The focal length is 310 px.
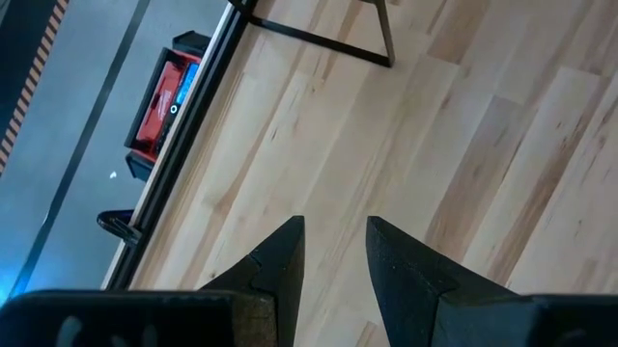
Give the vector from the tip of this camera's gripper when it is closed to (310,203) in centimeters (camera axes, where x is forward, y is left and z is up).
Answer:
(26.6, 1.1, -1.4)

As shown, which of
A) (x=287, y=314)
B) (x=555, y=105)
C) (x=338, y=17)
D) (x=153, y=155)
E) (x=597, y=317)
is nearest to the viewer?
(x=597, y=317)

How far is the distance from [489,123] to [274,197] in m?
0.254

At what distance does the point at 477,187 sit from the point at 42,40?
251.0 cm

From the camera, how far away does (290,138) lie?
1.283ft

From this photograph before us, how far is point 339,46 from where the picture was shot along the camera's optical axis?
0.382 metres

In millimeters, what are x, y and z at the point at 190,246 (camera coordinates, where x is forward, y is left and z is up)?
(420, 162, -94)

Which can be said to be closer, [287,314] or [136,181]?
[287,314]

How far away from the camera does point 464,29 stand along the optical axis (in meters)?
0.342

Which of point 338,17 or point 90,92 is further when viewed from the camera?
point 90,92

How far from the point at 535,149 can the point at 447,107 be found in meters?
0.095

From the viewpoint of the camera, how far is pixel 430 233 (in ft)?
1.092

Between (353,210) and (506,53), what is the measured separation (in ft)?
0.765

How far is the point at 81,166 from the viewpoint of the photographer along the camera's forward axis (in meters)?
1.679

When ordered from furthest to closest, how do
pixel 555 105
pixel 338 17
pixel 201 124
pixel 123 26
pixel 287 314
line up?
pixel 123 26
pixel 201 124
pixel 338 17
pixel 555 105
pixel 287 314

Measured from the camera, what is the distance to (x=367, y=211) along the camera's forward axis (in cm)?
35.5

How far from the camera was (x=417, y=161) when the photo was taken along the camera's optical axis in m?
0.344

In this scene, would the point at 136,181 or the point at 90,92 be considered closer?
the point at 136,181

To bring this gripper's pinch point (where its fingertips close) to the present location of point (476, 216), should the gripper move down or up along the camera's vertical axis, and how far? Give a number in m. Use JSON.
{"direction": "down", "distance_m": 0.022}

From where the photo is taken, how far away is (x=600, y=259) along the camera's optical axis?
28.7 cm

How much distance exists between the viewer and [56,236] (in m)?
1.691

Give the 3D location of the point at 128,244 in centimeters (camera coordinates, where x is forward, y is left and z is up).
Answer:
(42.6, 25.0, -9.4)

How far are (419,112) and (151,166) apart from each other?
91.1cm

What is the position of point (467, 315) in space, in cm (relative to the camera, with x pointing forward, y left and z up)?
(5.1, -2.6, -2.3)

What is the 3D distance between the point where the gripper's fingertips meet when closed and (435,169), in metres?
0.261

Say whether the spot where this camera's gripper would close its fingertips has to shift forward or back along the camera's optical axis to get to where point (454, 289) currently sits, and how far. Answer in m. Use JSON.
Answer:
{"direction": "back", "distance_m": 0.050}

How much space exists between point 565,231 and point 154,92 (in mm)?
1085
